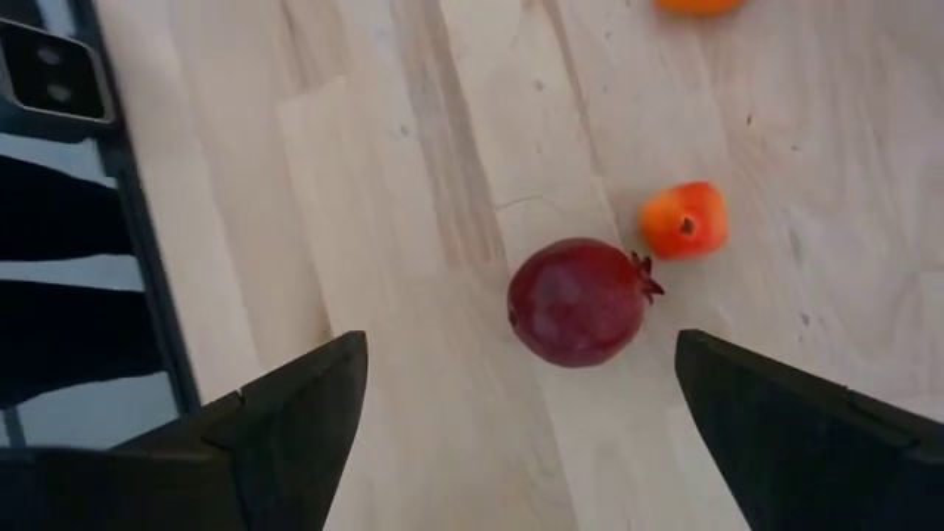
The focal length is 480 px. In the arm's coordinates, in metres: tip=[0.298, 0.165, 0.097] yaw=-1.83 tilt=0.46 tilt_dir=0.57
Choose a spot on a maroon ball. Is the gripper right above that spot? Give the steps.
Maroon ball: pixel (580, 301)
Going straight down, the gripper lands at: (559, 315)
Gap right in the image ≈ 0.007 m
Gap up in the image ≈ 0.005 m
Image right, in the arm's axes = (cos(yaw), sin(yaw)) = (cos(-1.83), sin(-1.83)) = (-0.256, -0.967)
Image up, in the arm's axes = (-sin(yaw), cos(yaw)) = (0.967, -0.256)
Move = gap right * image right + gap up * image up = 0.007 * (-0.256, -0.967) + 0.005 * (0.967, -0.256) = (0.003, -0.008) m
Target = tip + move = (0.298, 0.165) + (0.003, -0.008) = (0.301, 0.157) m
Distance to move = sqrt(0.003^2 + (-0.008)^2) = 0.009 m
Lined up (within 0.02 m)? 0.009 < 0.02, so yes
